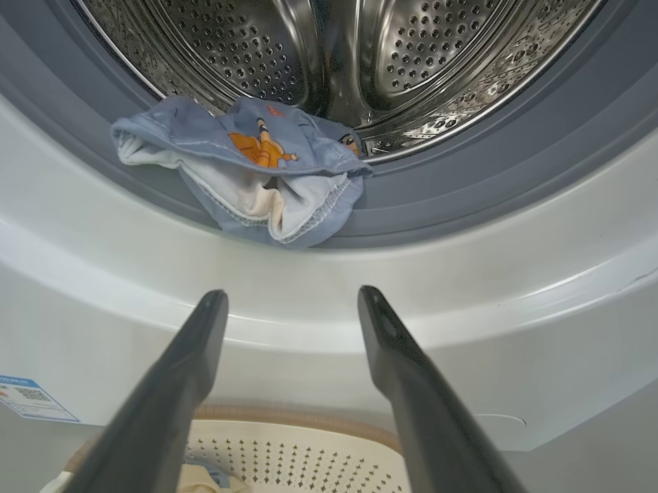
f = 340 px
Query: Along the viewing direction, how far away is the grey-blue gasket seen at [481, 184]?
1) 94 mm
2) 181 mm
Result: 2
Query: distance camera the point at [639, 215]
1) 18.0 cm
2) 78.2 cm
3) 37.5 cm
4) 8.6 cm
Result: 1
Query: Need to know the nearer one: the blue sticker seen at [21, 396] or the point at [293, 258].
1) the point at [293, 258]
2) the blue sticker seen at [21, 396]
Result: 1
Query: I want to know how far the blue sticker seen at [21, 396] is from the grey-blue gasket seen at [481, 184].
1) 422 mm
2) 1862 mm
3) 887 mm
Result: 1
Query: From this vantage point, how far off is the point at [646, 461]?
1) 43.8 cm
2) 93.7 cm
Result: 1
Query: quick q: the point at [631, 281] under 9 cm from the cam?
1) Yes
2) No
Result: 2
